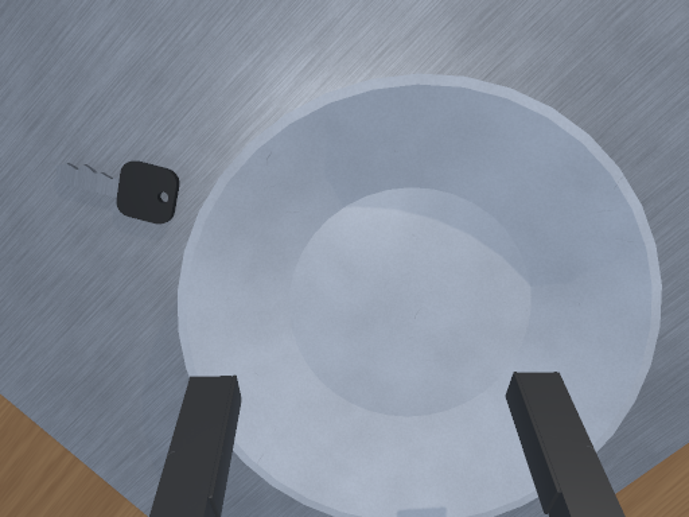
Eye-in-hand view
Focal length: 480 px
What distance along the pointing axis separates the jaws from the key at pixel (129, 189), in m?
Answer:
0.067 m
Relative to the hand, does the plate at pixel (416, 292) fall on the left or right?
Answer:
right
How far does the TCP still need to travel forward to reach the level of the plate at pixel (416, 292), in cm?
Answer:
4.6 cm
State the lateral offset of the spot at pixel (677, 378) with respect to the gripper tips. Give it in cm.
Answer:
right 12.0 cm
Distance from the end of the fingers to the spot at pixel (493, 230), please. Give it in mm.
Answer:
72 mm
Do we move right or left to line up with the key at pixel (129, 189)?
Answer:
left
